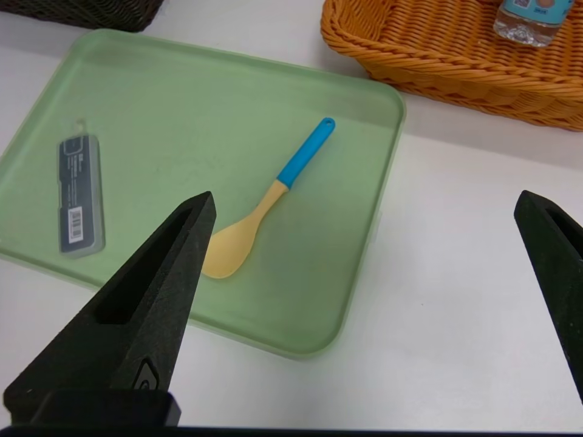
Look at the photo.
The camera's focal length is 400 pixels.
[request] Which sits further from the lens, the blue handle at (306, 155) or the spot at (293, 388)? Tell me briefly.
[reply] Looks like the blue handle at (306, 155).
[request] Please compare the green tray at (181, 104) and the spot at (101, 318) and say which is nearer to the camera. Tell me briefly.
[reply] It's the spot at (101, 318).
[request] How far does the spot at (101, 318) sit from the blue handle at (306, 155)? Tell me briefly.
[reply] It comes to 29.8 cm.
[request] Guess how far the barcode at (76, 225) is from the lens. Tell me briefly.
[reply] It's roughly 38.0 cm from the lens.
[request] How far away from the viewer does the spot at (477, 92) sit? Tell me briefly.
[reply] I'd estimate 33.2 cm.
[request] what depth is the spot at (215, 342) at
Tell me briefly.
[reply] The spot at (215, 342) sits about 33.5 cm away.
